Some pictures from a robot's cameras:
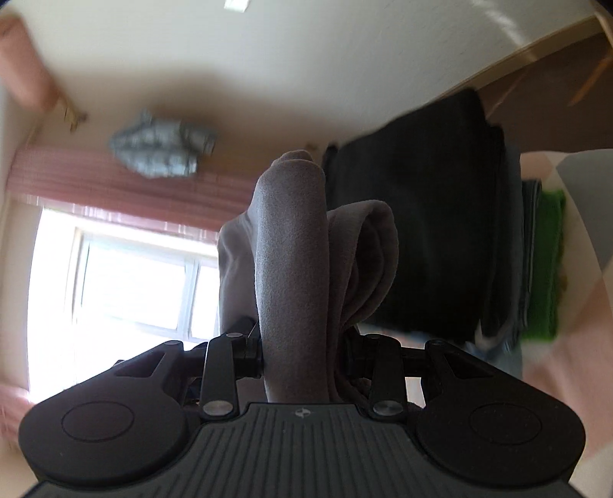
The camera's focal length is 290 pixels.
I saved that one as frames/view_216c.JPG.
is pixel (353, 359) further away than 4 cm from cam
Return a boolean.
true
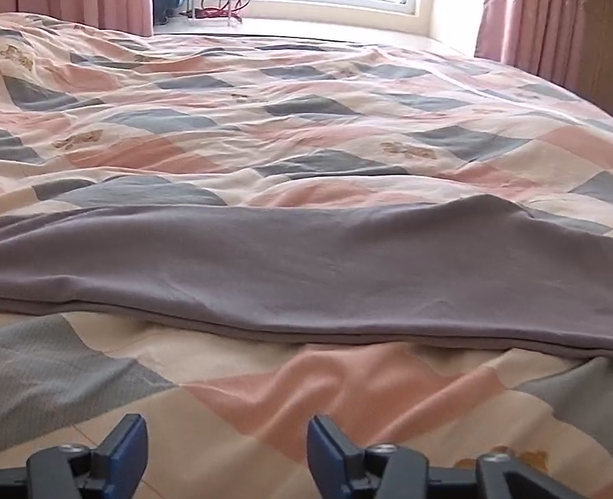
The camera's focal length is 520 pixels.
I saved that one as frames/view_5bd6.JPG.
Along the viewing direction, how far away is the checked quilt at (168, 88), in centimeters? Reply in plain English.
The depth is 97.2 cm.
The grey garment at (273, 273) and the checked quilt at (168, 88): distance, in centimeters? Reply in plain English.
Around 69.6 cm.
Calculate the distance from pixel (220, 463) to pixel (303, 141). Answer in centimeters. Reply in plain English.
My estimate is 56.1 cm.
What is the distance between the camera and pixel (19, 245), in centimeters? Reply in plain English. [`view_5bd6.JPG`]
That's 38.1 cm.
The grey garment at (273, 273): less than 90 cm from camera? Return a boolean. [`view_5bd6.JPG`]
true
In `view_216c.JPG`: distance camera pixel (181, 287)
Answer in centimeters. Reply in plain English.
263.2 cm from the camera.
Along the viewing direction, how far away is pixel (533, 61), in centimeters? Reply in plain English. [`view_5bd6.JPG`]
That's 212.9 cm.
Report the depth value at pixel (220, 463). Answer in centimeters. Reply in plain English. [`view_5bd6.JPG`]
Approximately 27.8 cm.
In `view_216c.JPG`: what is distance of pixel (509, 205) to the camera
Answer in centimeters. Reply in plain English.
It's roughly 20.7 cm from the lens.
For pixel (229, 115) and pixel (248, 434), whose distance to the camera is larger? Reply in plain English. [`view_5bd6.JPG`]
Pixel (229, 115) is further.
